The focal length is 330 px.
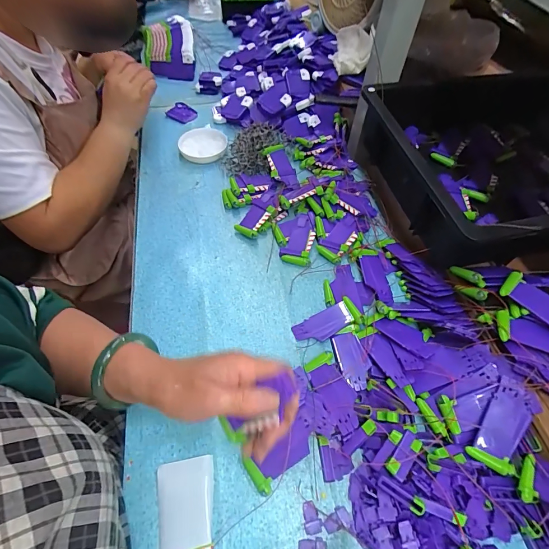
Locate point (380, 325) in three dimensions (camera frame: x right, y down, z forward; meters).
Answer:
(0.139, 0.067, 0.433)

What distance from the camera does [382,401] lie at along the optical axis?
376mm

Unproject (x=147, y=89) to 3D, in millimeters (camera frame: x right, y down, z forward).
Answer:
(-211, -306, 547)

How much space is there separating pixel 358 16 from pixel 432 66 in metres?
0.27

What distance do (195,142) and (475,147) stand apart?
0.51m

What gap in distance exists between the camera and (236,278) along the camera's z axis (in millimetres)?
488

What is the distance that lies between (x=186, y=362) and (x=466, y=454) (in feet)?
0.98

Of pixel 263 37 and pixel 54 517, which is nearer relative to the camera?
pixel 54 517

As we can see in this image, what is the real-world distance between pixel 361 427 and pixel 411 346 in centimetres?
11.4

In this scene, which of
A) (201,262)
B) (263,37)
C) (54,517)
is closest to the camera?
(54,517)

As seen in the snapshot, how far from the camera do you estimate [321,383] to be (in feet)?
1.27

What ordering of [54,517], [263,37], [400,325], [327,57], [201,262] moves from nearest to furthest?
1. [54,517]
2. [400,325]
3. [201,262]
4. [327,57]
5. [263,37]

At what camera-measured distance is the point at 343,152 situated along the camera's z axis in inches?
23.33

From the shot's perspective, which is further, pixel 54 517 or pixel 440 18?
pixel 440 18

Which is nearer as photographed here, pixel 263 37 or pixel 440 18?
pixel 440 18

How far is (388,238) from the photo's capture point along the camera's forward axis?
524 mm

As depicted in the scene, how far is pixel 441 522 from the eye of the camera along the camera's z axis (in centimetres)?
31.1

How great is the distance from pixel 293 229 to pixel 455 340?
274 millimetres

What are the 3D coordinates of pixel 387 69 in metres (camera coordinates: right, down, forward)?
(0.171, -0.309, 0.499)

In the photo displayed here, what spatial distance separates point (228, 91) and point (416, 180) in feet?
1.69

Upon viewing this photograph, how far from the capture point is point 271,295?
0.47 m

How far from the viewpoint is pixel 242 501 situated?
338 millimetres

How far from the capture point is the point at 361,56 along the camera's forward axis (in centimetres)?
69.0
